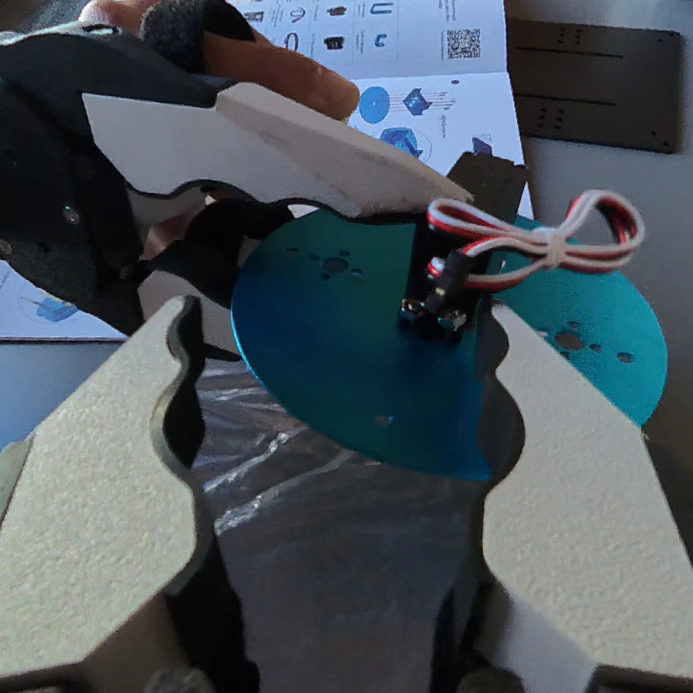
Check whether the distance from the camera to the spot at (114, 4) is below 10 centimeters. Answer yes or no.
no
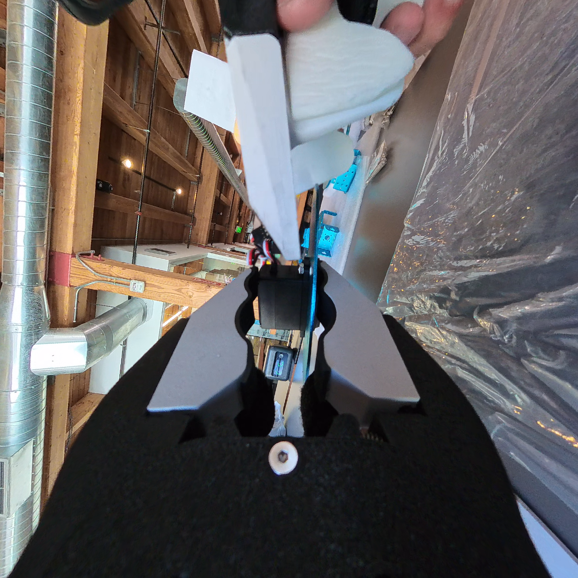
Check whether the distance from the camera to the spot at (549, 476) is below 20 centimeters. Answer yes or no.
yes
